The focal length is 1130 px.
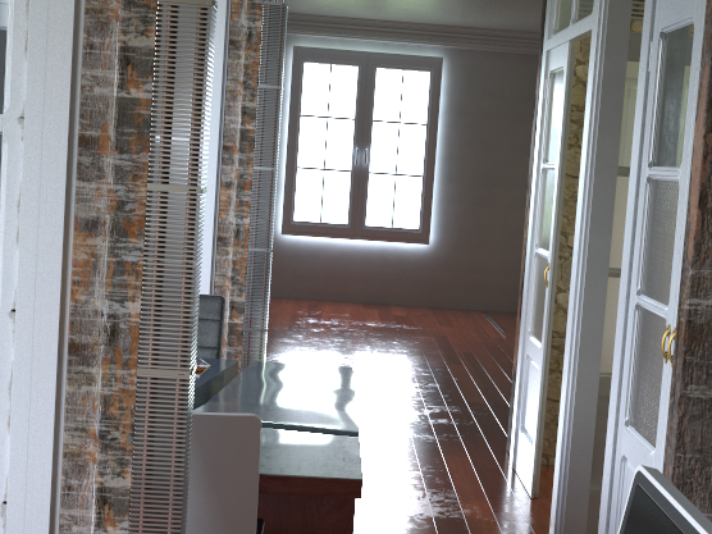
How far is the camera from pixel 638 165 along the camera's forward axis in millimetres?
3855

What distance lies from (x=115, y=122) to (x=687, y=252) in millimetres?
1258

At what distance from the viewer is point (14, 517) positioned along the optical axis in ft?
8.28

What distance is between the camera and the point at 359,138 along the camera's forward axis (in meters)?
12.0

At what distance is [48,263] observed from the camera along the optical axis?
2.47 meters

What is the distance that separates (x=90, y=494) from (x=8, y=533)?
20 cm

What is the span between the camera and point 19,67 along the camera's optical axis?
2.44 meters

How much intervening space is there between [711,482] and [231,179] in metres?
3.53

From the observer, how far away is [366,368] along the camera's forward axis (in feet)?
27.9

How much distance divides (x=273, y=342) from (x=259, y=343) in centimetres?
377

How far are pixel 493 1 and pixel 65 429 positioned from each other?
26.4ft

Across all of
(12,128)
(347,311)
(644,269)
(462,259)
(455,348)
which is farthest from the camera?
(462,259)

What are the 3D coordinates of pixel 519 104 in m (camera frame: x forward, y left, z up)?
(12.07, -1.75, 1.74)

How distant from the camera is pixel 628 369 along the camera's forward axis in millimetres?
3853

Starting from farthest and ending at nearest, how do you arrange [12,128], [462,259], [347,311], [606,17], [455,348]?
[462,259] > [347,311] > [455,348] > [606,17] > [12,128]

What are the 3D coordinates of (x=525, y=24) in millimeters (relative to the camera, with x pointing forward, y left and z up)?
(11281, -1703, 2428)

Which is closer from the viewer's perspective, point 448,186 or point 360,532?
point 360,532

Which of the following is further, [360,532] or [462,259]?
[462,259]

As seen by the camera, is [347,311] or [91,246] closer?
[91,246]

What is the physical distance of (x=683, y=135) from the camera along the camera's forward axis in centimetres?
345

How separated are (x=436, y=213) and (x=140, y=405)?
387 inches

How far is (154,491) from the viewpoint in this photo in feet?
8.16

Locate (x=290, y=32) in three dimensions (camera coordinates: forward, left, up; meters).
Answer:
(11.88, 0.69, 2.46)
